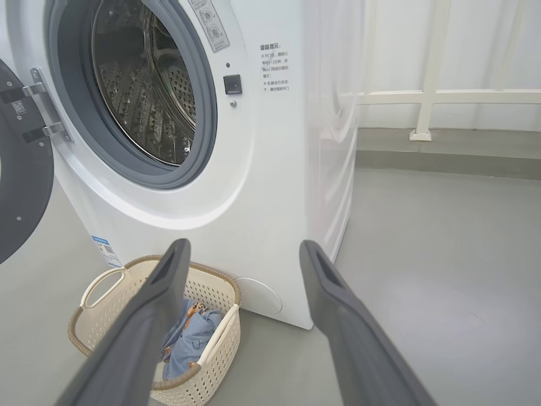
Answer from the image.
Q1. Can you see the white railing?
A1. Yes.

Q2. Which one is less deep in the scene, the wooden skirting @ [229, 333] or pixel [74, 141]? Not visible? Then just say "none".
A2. none

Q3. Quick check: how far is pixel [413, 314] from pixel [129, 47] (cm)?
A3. ~86.5 centimetres.

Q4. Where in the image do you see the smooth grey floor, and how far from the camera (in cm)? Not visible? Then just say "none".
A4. [469, 253], 71.9 centimetres

